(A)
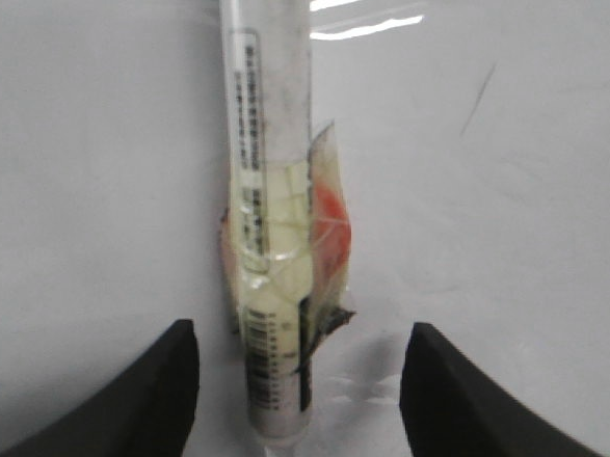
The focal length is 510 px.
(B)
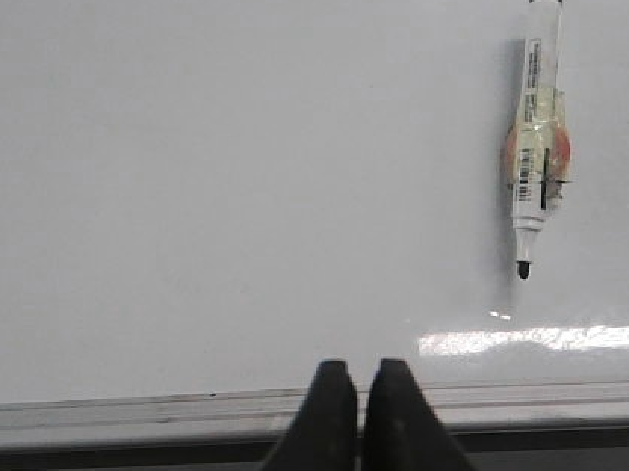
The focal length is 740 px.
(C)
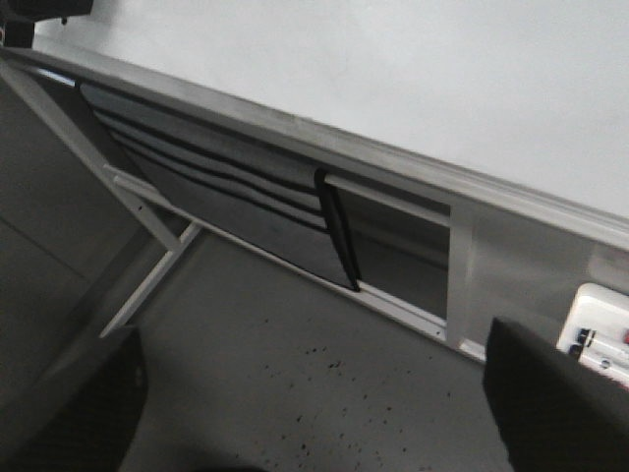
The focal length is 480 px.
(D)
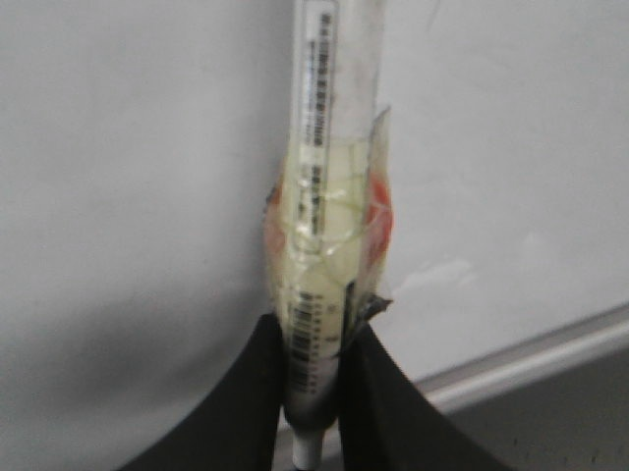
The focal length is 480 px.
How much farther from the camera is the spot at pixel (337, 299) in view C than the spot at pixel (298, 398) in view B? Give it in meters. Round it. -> 0.87
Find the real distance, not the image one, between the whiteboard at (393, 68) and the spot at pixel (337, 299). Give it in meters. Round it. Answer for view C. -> 0.93
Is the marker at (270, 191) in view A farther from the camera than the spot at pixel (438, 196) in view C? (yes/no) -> No
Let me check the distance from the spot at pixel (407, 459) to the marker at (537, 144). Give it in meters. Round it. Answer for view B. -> 0.27
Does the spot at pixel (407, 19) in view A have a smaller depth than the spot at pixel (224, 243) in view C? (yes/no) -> Yes
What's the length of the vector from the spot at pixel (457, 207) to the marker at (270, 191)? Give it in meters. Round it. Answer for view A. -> 0.06
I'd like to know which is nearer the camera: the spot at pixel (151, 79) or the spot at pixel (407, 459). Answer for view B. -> spot at pixel (407, 459)
